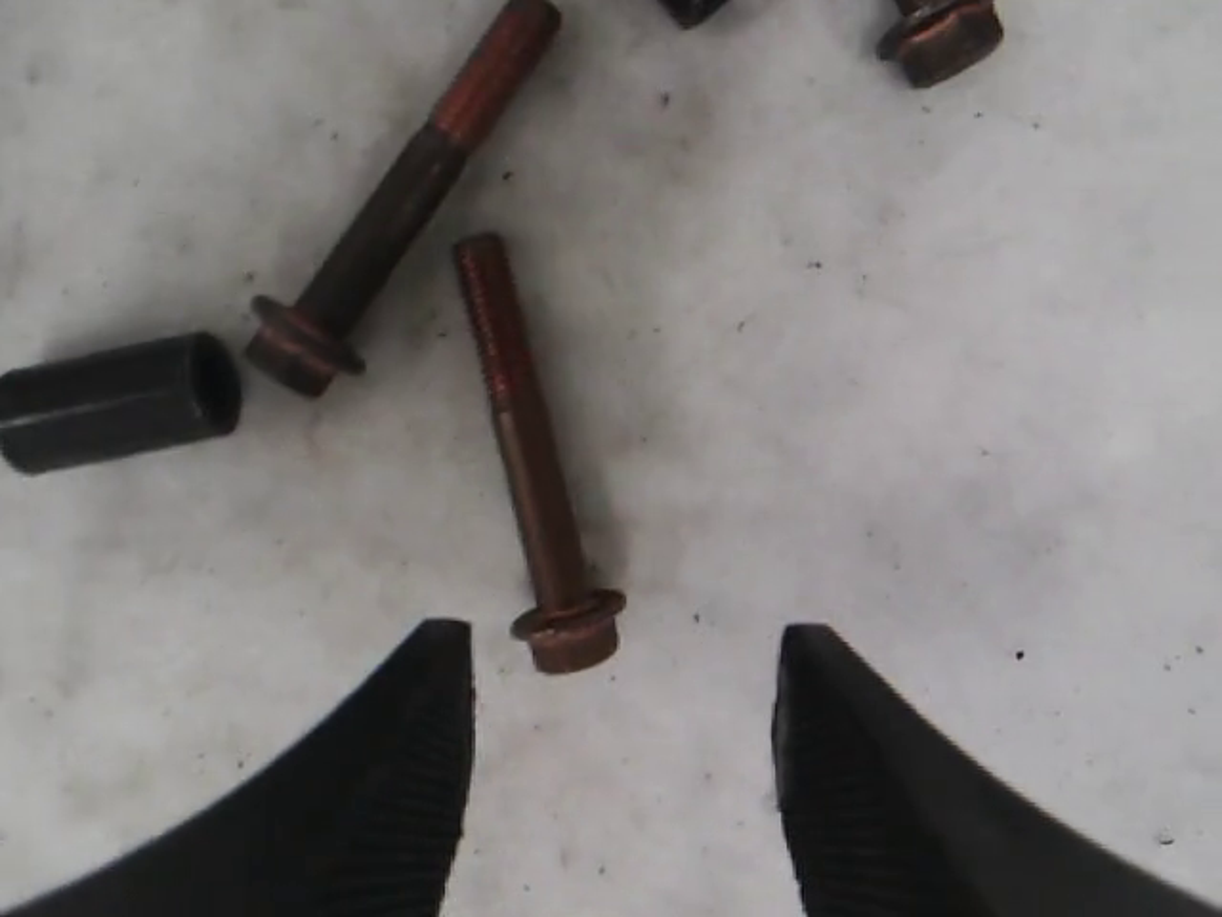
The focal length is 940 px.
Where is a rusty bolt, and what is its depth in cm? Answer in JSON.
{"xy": [543, 459], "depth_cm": 15.9}
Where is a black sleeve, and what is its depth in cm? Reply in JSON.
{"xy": [115, 398], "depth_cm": 15.1}
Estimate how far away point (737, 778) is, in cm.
17.5
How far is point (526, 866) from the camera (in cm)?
17.8
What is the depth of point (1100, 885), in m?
0.065
